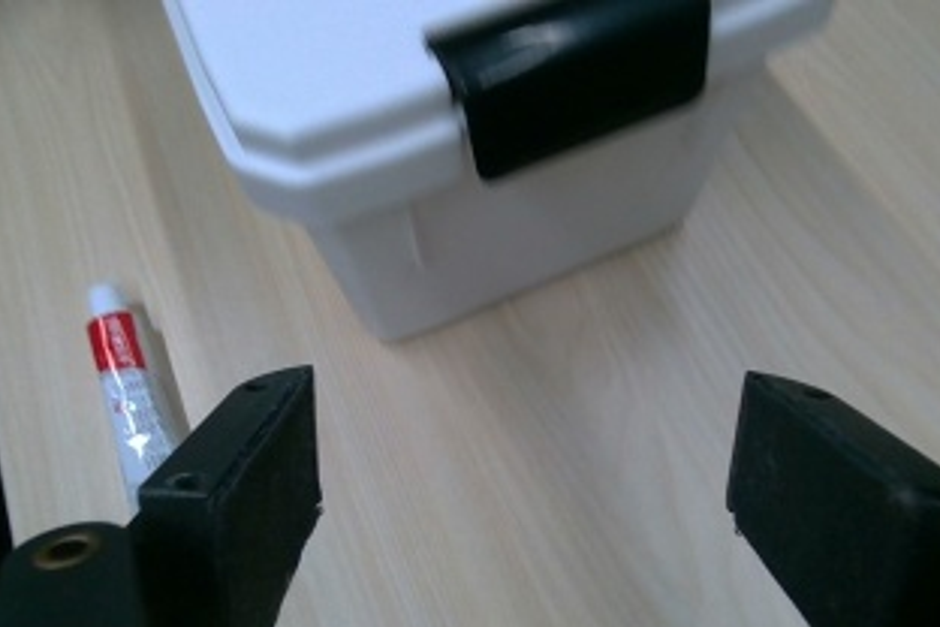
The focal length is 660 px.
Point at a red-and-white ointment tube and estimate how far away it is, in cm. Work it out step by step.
Position in the image: (140, 411)
Endpoints: (107, 400), (159, 387)
Span in the image = √((159 − 107)² + (400 − 387)²) = 54 px
Actual span ≈ 2.1 cm
Depth = focal length × actual span / span in the image = 660 × 2.1 / 54 = 25.7 cm
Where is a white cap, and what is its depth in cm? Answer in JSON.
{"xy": [103, 293], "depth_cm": 28.3}
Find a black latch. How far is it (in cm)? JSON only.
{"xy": [564, 67], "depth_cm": 15.5}
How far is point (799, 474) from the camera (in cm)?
8.3
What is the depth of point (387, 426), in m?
0.273
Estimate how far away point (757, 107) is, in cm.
32.1
